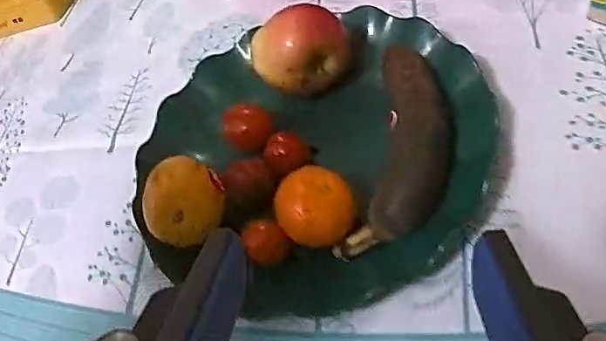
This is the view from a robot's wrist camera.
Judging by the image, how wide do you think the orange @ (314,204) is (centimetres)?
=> Close to 4.4cm.
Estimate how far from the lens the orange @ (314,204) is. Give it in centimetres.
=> 28.3cm from the camera.
